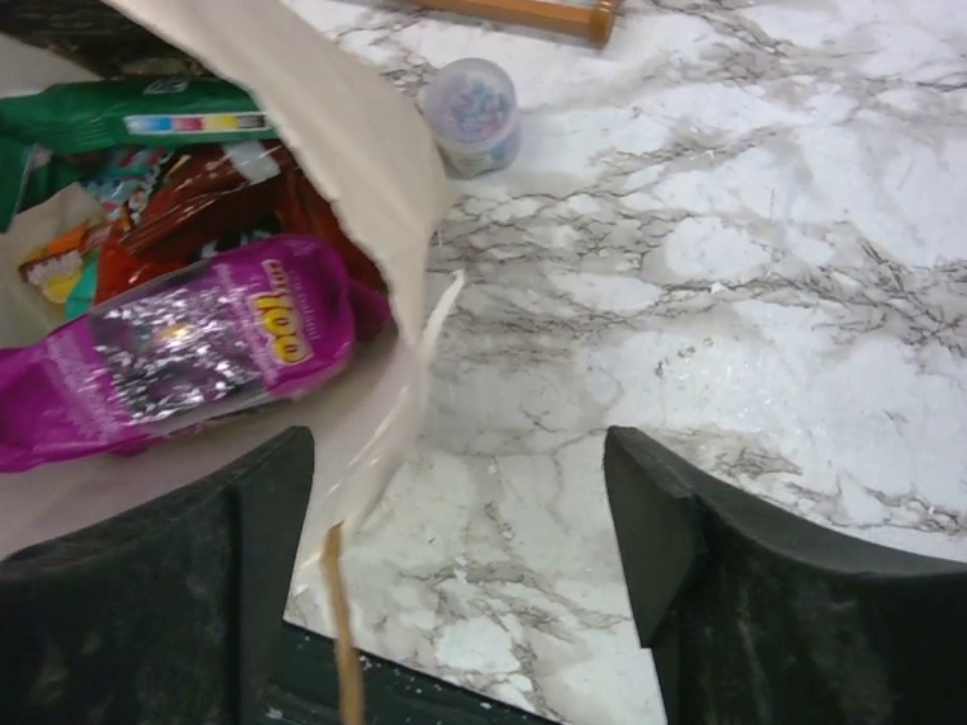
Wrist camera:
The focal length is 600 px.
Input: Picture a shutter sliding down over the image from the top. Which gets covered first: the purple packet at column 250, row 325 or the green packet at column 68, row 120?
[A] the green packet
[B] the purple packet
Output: A
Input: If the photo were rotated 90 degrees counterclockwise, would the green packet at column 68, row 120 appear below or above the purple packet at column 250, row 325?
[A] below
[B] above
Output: A
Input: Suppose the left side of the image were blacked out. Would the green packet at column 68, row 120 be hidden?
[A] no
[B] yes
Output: B
